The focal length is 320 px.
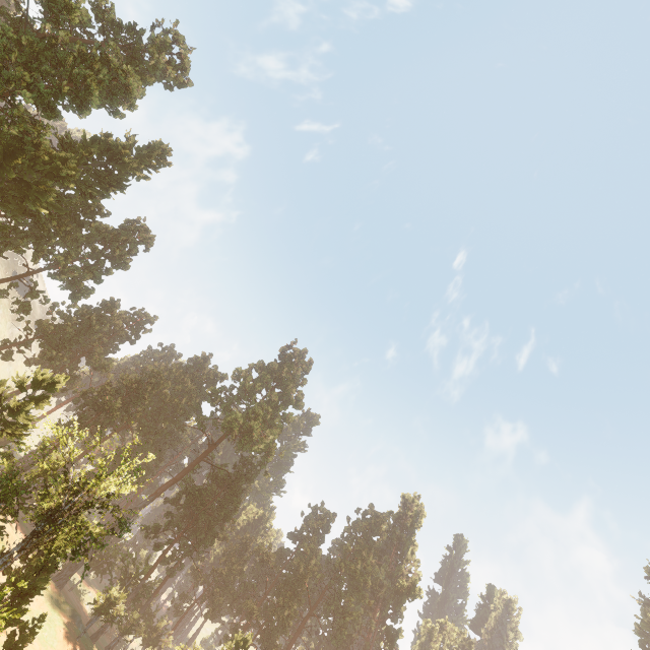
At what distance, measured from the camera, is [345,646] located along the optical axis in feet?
201

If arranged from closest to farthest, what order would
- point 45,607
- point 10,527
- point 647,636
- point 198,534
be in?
1. point 45,607
2. point 10,527
3. point 198,534
4. point 647,636

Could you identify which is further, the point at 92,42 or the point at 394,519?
the point at 394,519

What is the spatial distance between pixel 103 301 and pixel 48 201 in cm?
2401

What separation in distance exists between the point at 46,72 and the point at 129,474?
35764 millimetres

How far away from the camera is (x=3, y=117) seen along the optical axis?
29656mm

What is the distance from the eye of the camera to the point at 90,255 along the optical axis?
144ft

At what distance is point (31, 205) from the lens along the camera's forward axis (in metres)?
31.2

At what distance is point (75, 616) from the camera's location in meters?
40.2

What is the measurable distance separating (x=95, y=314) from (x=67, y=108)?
27650mm

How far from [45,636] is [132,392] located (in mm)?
28401

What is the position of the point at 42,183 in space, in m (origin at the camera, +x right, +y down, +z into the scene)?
(-27.47, -13.76, 31.56)

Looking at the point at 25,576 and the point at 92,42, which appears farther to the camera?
the point at 92,42

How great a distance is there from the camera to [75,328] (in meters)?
51.4

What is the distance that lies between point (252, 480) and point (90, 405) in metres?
30.5

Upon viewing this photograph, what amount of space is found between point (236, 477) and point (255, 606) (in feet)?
69.6

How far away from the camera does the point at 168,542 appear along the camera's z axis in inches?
1925

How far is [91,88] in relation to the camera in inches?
1204

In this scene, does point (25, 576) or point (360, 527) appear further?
point (360, 527)

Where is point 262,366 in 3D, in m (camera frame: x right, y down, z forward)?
(-13.28, 8.75, 69.12)

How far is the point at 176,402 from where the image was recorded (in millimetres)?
62188

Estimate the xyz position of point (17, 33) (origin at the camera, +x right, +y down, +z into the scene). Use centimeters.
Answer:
(-2960, -2813, 3131)

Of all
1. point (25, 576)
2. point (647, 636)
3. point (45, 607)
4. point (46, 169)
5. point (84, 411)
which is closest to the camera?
point (25, 576)
